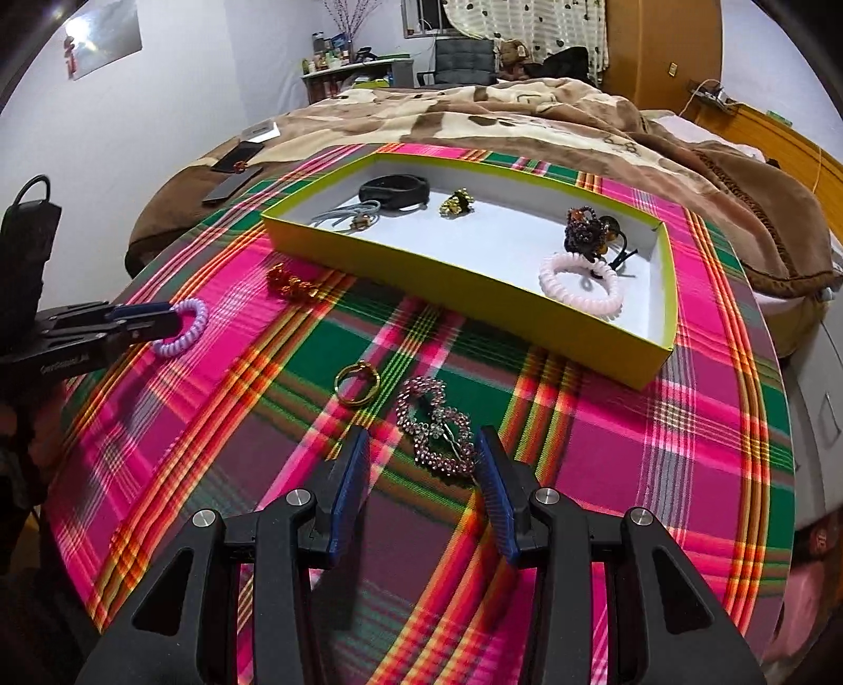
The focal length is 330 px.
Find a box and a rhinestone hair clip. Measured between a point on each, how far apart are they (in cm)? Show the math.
Box: at (464, 280), depth ≈ 15.4 cm
Rhinestone hair clip: at (435, 427), depth ≈ 13.6 cm
Difference in the image plane ≈ 6.9 cm
Depth difference = 15.4 - 13.6 = 1.8 cm
Total distance = sqrt(difference in the image plane^2 + depth difference^2) = sqrt(6.9^2 + 1.8^2) = 7.1 cm
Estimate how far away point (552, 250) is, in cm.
21.0
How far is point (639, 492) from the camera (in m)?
0.11
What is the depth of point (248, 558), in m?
0.06
